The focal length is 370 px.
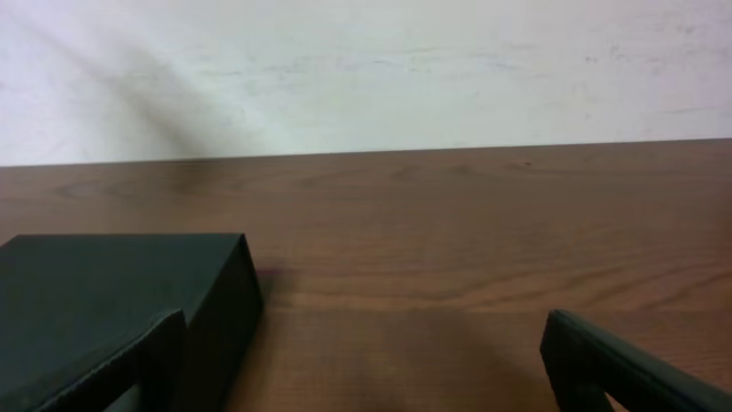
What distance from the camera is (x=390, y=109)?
1.902 feet

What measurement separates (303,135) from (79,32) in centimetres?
36.5

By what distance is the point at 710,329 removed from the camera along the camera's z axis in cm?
28.2

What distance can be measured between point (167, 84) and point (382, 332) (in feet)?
1.707

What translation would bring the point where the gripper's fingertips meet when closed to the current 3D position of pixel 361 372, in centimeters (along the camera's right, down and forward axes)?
(0.0, 8.9, 17.7)

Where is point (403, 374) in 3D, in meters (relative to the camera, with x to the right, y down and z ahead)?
(0.029, 0.123, 0.268)

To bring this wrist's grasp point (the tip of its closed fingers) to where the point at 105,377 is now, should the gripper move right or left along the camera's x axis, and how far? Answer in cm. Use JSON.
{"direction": "left", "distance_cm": 4.7}

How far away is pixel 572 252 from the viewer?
0.368m

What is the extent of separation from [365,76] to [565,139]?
1.088 feet

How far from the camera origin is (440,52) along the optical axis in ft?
1.744

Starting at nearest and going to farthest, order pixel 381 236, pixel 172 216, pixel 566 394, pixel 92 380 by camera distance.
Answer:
pixel 92 380 → pixel 566 394 → pixel 381 236 → pixel 172 216

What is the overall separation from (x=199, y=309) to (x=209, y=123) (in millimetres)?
460

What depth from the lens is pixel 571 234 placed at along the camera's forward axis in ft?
1.292

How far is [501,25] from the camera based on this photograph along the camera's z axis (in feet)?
1.675

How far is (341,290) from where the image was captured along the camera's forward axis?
0.346 metres

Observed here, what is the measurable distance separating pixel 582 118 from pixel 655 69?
110mm

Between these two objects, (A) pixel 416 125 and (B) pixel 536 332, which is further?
(A) pixel 416 125

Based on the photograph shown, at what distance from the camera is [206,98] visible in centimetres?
59.1

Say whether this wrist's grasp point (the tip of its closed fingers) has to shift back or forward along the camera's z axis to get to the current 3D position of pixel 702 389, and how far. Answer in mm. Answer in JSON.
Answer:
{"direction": "back", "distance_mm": 33}

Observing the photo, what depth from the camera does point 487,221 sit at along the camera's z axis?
425 mm

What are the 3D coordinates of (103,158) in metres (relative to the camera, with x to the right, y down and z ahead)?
(-0.470, -0.083, 0.667)

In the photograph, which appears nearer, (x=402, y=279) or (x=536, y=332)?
(x=536, y=332)

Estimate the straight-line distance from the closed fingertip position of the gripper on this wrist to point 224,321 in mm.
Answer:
194

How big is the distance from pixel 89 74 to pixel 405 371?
651mm

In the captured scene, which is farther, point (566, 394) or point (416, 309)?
point (416, 309)

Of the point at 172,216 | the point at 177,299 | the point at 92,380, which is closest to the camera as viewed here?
the point at 92,380

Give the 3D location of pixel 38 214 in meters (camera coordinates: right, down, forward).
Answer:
(-0.454, 0.014, 0.514)
